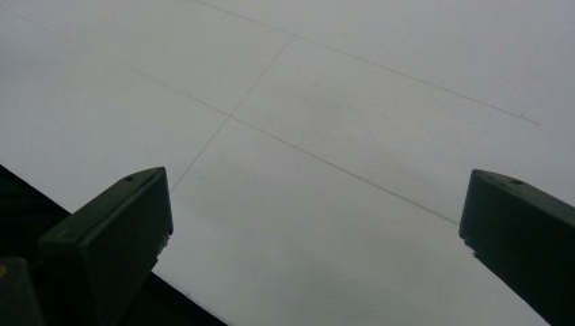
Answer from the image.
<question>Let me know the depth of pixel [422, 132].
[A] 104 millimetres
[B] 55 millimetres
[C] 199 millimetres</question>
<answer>C</answer>
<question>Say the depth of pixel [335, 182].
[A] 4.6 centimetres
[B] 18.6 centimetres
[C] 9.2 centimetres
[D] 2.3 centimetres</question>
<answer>B</answer>
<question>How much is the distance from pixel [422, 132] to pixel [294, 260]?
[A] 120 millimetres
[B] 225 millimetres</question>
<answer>A</answer>
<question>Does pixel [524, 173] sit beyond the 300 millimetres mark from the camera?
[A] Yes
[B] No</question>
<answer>B</answer>
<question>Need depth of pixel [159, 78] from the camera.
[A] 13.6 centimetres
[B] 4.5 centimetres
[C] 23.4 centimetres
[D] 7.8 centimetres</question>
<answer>C</answer>
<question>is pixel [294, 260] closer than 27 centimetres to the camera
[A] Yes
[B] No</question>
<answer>A</answer>
